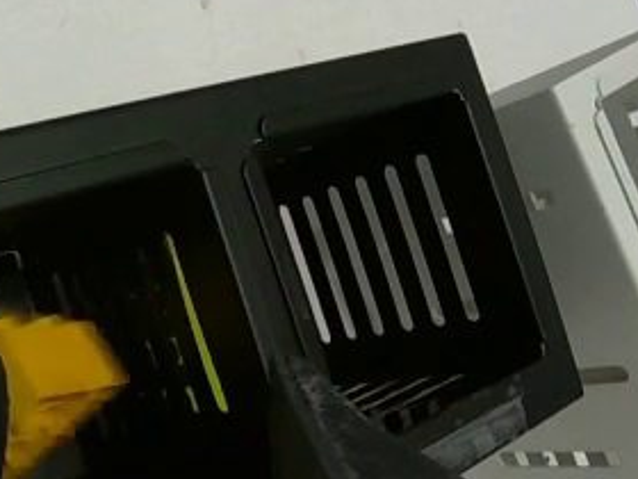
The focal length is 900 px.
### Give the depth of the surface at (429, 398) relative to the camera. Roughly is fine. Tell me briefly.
Along the camera's viewing axis, the surface at (429, 398) is 0.24m out.

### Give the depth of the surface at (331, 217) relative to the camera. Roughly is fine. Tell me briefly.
Along the camera's viewing axis, the surface at (331, 217) is 0.30m out.

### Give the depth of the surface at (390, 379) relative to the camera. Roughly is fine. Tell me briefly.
Along the camera's viewing axis, the surface at (390, 379) is 0.27m out.

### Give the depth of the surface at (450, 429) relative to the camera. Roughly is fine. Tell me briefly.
Along the camera's viewing axis, the surface at (450, 429) is 0.22m out.

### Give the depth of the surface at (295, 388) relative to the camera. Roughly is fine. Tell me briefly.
Along the camera's viewing axis, the surface at (295, 388) is 0.12m out.

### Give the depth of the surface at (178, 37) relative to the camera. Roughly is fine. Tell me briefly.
Along the camera's viewing axis, the surface at (178, 37) is 0.36m out.

